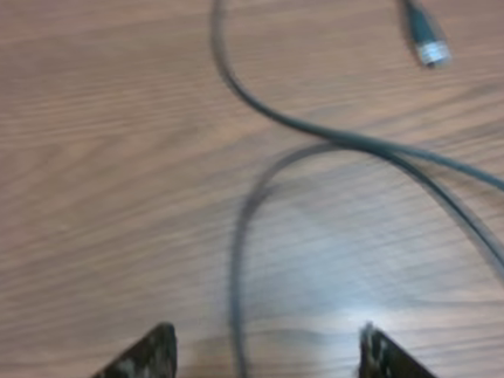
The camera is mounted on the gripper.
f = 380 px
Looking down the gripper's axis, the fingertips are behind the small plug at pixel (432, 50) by 0.19 metres.
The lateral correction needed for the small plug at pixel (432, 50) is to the right.
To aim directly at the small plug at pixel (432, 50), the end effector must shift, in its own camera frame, up.
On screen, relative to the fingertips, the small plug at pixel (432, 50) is higher.
